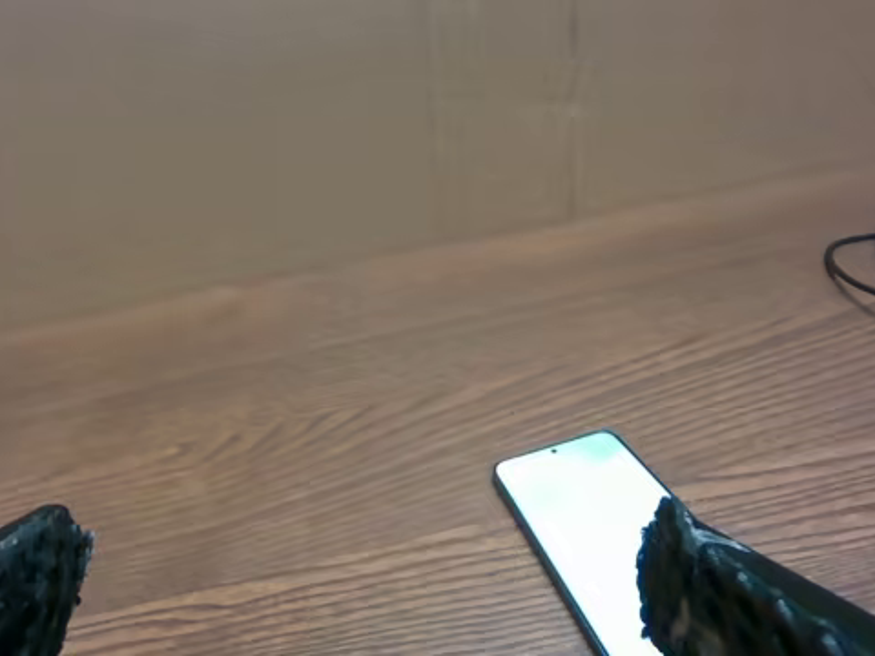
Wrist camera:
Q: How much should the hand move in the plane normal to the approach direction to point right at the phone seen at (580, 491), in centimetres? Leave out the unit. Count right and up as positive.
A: (10.9, -13.6)
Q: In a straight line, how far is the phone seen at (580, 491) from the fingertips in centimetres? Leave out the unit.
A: 24.1
